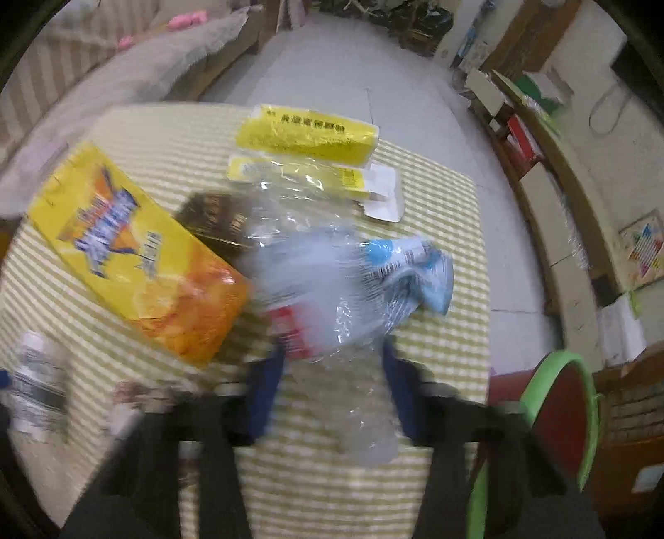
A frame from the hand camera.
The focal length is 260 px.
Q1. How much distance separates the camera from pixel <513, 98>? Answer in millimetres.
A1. 891 mm.

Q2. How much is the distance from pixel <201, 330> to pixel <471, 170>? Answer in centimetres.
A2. 128 cm.

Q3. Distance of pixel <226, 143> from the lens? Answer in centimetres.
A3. 19 cm.

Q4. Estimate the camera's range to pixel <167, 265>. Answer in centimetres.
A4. 9 cm.

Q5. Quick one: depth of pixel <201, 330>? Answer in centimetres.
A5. 10 cm.

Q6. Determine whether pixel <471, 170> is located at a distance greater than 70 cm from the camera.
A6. Yep.

